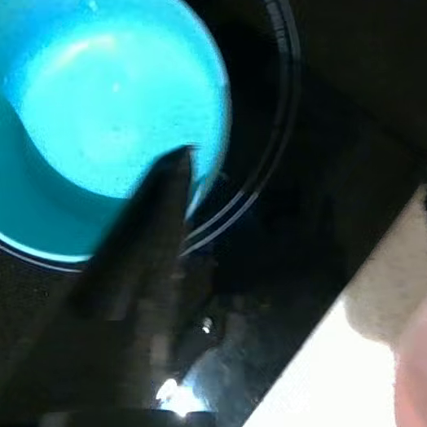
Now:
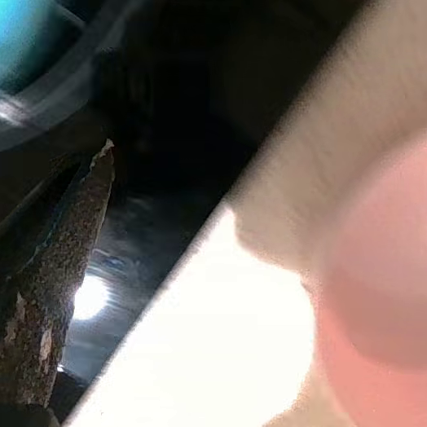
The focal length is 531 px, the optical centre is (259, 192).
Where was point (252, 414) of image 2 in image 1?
out of view
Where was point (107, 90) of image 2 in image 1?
[248, 222]
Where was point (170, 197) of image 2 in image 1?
[289, 302]
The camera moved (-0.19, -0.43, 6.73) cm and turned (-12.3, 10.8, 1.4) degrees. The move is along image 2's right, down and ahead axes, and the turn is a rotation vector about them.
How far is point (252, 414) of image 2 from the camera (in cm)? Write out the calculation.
In image 1: out of view, so can't triangulate
Depth by eye ≈ 21.7 cm
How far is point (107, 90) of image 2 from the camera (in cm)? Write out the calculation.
In image 1: (248, 222)
Lens distortion: small
With the camera's turn undone = (248, 222) rotated by (12.3, -10.8, -1.4) degrees = (145, 108)
Disparity in x = 145 - 107 = 38 px
Pixels from centre = 145 - 259 = -114 px
Depth = (focal length × move right - pixels from centre × move ahead) / disparity = (531 × (-0.19) - (-114) × 6.73) / 38 = (-100.89 - (-767.22)) / 38 = 666.33 / 38 = 17.5 cm
